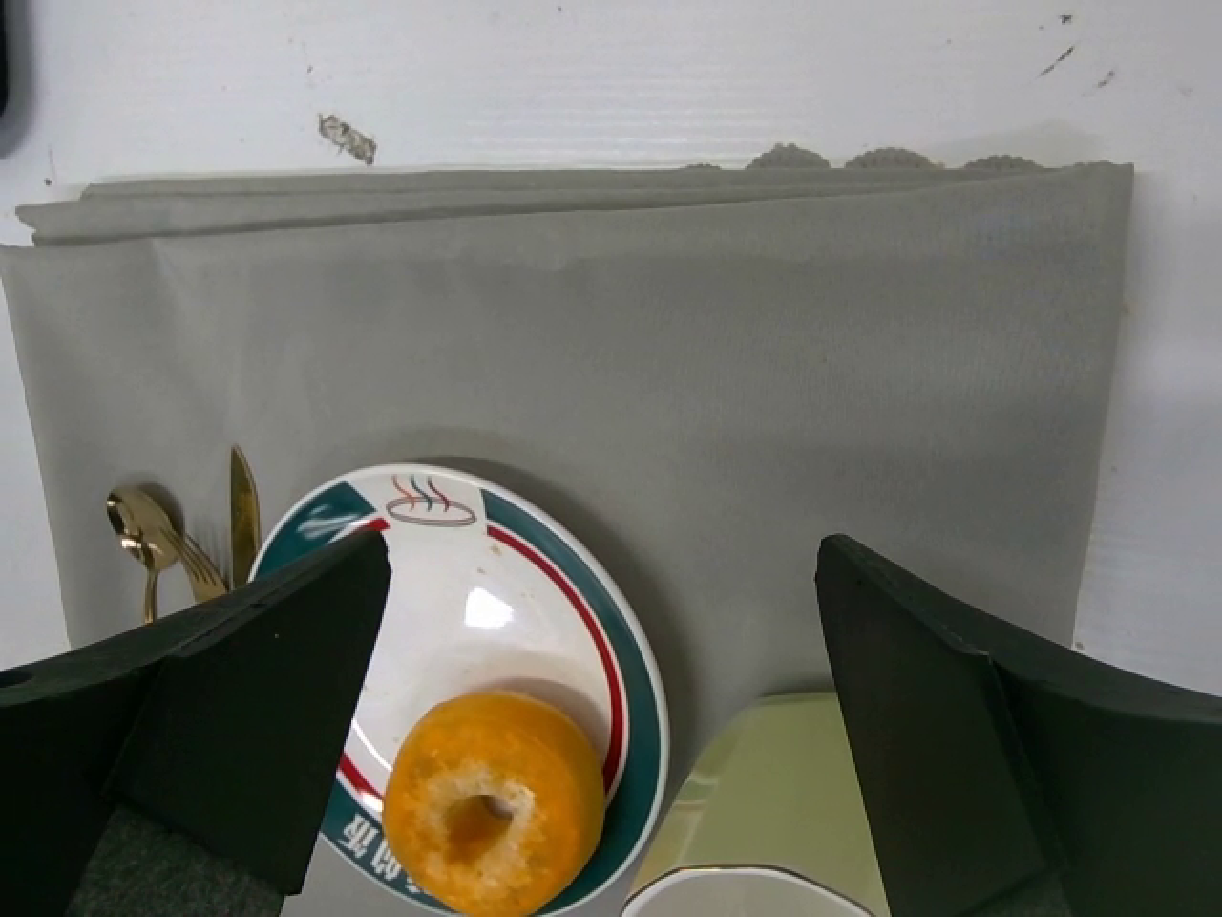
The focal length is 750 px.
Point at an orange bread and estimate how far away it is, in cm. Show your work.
Pixel: (493, 793)
Edge pixels: (406, 743), (585, 863)
Span in pixels = sqrt((585 - 406)^2 + (863 - 743)^2) = 216 px
Real span ≈ 8.3 cm
Distance from the camera = focal length * real span / span in pixels = 750 * 8.3 / 216 = 28.8 cm
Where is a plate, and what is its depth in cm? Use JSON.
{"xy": [499, 600], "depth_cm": 30.6}
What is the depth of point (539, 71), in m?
0.274
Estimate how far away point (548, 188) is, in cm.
27.7
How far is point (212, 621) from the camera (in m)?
0.097
